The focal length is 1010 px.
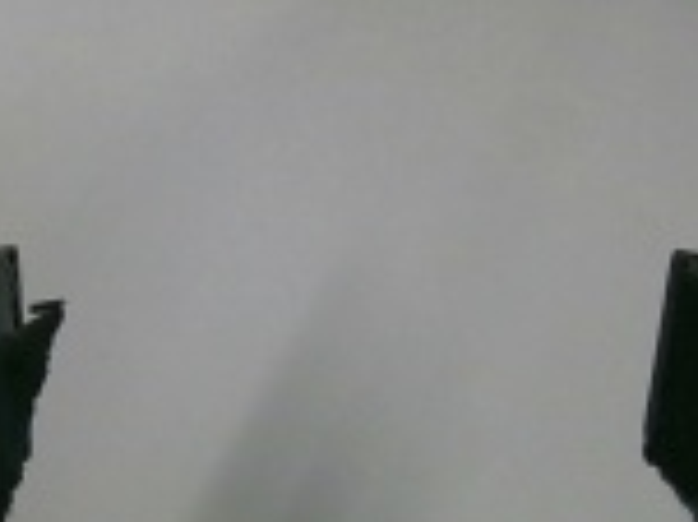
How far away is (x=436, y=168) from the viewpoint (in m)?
0.225

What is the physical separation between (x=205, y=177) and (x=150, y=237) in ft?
0.063

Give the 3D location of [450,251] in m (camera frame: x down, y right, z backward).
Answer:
(-0.002, 0.021, -0.214)

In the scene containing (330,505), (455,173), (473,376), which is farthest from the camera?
(455,173)

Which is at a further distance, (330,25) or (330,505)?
(330,25)

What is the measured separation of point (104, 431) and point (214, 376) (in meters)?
0.023

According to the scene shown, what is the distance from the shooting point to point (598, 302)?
0.215 metres

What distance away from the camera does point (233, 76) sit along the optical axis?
0.745 ft

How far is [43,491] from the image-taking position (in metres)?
0.169

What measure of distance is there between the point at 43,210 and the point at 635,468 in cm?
12.6

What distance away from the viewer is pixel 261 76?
0.750 feet

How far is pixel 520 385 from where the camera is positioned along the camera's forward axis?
20.0cm

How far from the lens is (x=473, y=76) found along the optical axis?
0.794ft

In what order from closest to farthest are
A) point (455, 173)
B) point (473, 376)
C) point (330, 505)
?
point (330, 505)
point (473, 376)
point (455, 173)

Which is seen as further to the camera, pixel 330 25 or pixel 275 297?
pixel 330 25

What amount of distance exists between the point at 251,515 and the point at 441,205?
0.081 m

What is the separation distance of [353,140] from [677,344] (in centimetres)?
13.3

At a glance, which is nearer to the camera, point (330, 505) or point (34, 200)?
point (330, 505)

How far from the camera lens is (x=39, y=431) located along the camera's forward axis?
0.572 feet

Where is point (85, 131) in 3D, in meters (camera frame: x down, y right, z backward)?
(-0.028, -0.057, -0.211)

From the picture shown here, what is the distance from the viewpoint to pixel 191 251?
201mm

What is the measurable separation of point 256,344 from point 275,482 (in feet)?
0.091

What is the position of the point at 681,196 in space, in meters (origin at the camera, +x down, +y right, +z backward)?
(-0.015, 0.075, -0.235)
